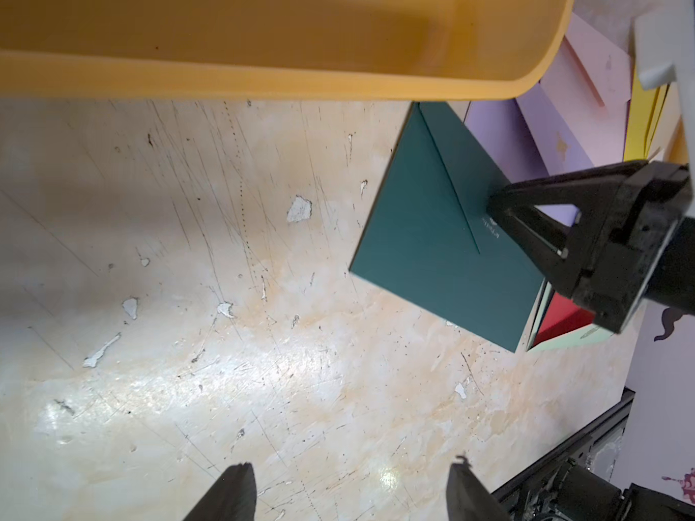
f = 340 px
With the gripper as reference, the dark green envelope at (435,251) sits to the right.
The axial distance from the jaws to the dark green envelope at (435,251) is 0.15 meters.
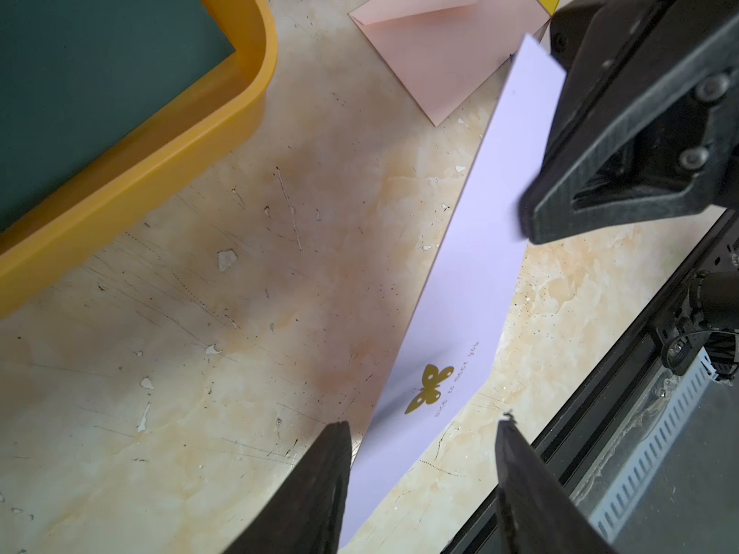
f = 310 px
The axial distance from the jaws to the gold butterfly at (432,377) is 0.03 meters.
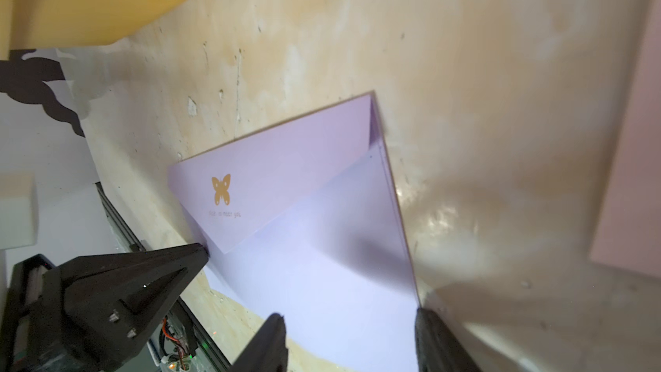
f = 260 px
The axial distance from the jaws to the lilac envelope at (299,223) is 0.04 meters.
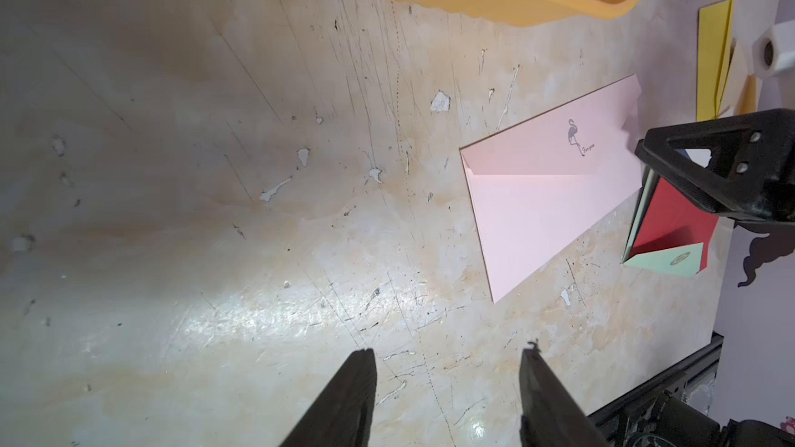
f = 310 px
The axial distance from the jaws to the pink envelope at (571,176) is 0.18 meters.
